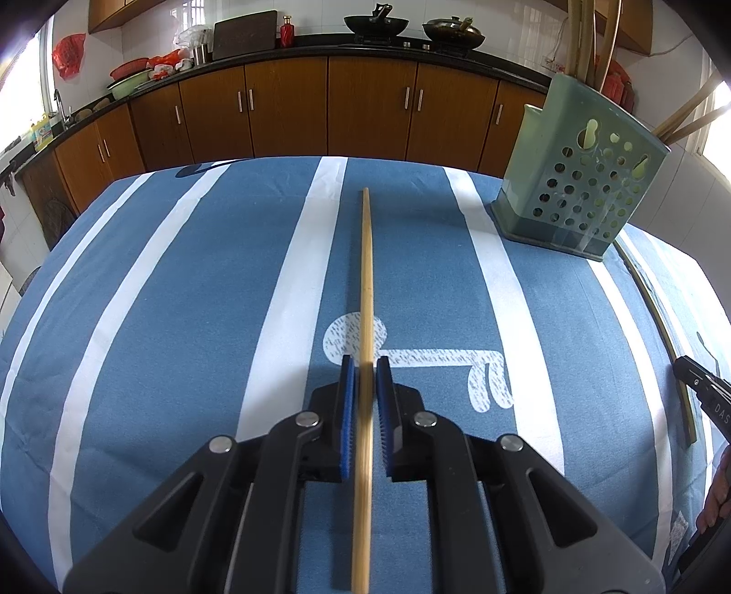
Q: Find a chopstick. Give the pixel, then the depth in cm.
A: x=366, y=283, 15.4 centimeters
Q: Find the blue striped cloth and give the pixel.
A: x=182, y=297
Q: Any idea how far the point at x=348, y=196 is from the point at x=426, y=193 (cm)?
A: Around 7.1 centimeters
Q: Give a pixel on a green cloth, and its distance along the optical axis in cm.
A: I don't see a green cloth.
